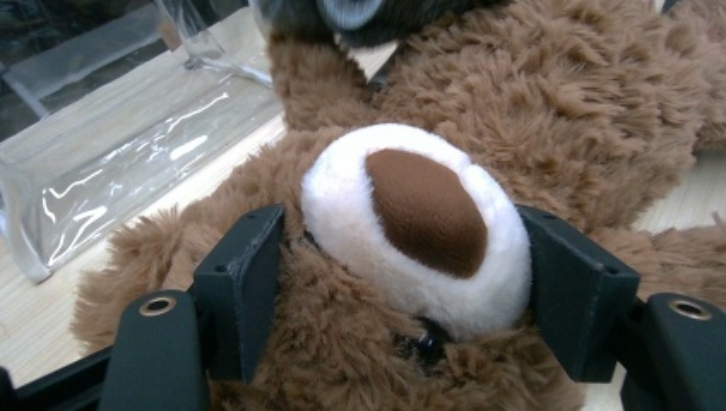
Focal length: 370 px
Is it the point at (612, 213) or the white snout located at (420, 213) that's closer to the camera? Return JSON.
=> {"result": "white snout located at (420, 213)"}
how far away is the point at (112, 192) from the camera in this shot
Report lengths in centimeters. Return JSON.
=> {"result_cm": 29.6}
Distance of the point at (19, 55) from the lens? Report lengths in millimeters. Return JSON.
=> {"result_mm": 1406}
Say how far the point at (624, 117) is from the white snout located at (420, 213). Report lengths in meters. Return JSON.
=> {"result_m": 0.101}
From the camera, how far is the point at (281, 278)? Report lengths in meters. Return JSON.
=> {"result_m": 0.089}
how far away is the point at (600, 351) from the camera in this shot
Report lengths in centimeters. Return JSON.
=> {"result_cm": 6.8}
